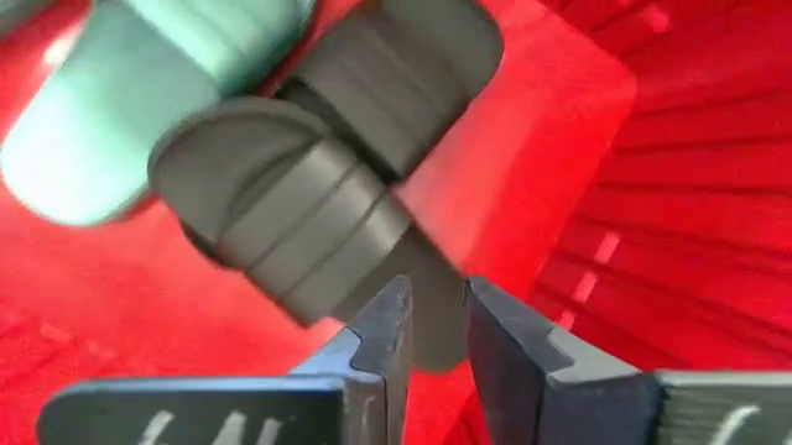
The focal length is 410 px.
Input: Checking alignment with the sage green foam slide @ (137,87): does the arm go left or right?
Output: I'd say left.
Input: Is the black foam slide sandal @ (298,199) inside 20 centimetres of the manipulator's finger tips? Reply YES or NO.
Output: YES
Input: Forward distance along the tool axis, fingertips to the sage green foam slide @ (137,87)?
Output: About 6.5 inches along the axis.
